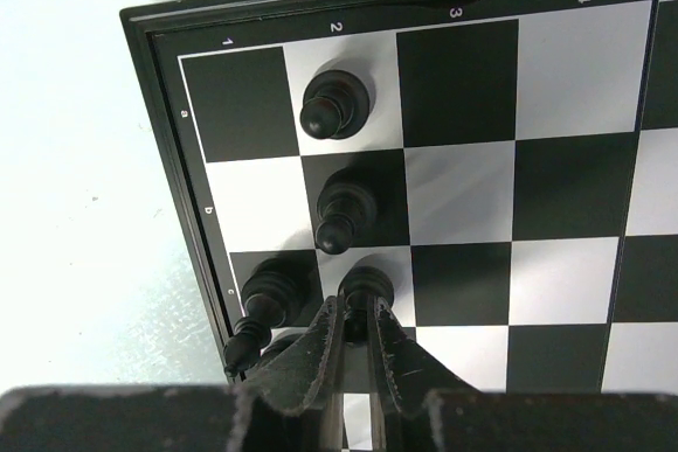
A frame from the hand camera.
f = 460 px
Prompt: If the photo were rotated 90 degrees clockwise, which would be further left: the black pawn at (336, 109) or the black chessman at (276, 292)?
Response: the black chessman

Prompt: If the robot collected items in top-down order as shown in the photo, which of the black pawn or the black chessman would be collected later?
Response: the black chessman

